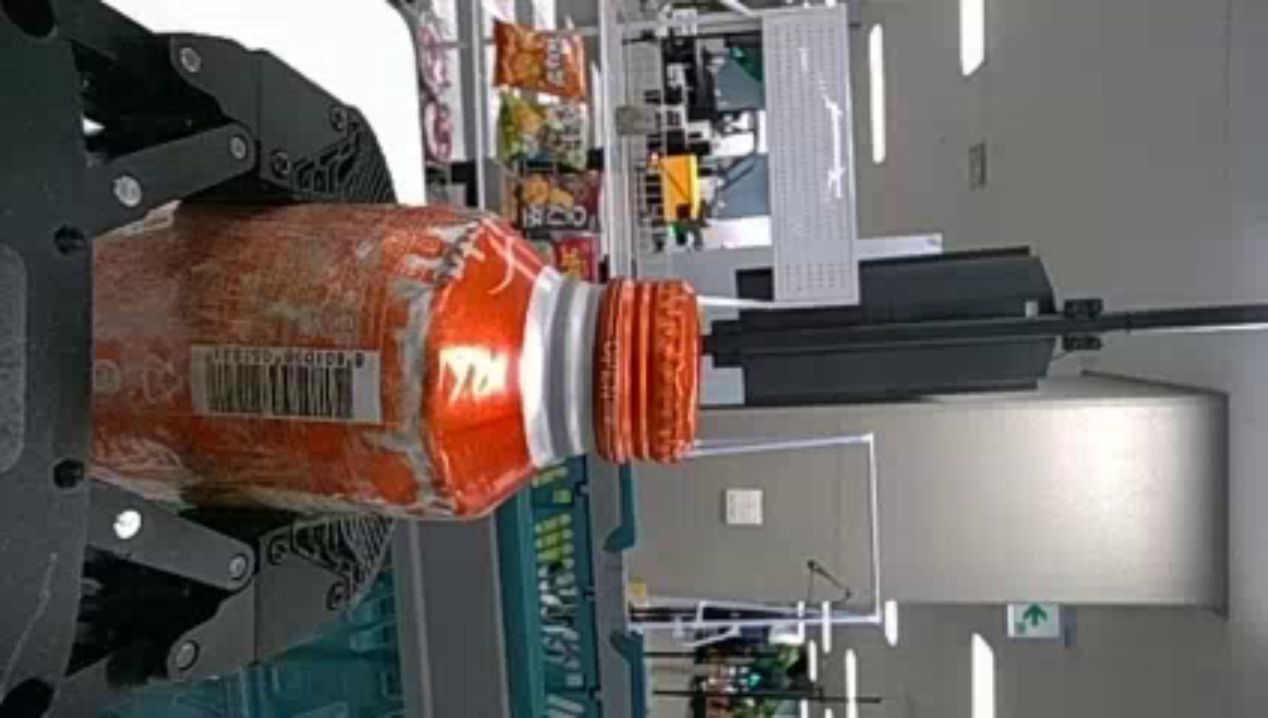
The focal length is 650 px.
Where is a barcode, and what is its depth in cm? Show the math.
Location: (315, 384)
Endpoints: (285, 348), (285, 417)
Size in the image = 417 - 348 = 69 px
True size ≈ 1.3 cm
Distance = focal length · true size / size in the image = 650 · 1.3 / 69 = 12.2 cm
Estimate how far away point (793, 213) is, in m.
1.506
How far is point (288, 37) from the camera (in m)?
0.528
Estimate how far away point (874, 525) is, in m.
2.053
